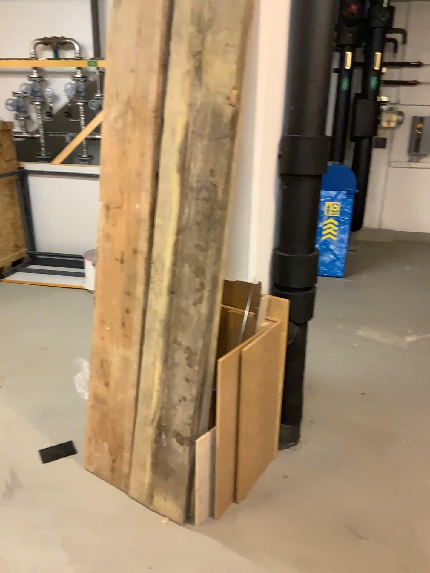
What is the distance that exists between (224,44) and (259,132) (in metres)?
0.45

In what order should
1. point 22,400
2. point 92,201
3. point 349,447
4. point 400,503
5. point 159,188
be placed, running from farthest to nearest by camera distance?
point 92,201
point 22,400
point 349,447
point 400,503
point 159,188

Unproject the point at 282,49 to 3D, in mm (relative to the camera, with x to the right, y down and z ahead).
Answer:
(266, -903, 1857)

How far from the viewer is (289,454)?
2.23 m

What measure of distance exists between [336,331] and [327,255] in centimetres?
133

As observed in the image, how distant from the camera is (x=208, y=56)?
150 centimetres

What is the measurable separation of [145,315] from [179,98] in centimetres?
78

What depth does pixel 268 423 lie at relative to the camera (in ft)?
6.76

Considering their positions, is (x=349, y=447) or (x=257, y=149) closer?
(x=257, y=149)

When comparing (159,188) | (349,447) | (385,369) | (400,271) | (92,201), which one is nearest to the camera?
(159,188)

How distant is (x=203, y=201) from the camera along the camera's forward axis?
62.5 inches

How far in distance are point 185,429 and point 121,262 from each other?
684 millimetres

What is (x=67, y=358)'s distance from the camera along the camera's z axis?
3057mm

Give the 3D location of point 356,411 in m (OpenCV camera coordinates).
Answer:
(0.77, 0.71, 2.56)

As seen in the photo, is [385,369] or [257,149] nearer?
[257,149]

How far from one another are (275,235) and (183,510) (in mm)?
1159

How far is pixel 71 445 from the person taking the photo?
222 centimetres

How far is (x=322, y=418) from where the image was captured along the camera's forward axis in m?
2.51

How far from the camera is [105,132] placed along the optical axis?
5.95 ft

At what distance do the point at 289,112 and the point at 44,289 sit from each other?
303cm

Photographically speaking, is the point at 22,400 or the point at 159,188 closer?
the point at 159,188

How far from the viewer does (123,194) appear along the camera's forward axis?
5.89ft

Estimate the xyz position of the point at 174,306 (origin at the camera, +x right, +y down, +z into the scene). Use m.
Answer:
(-0.14, 0.10, 1.71)
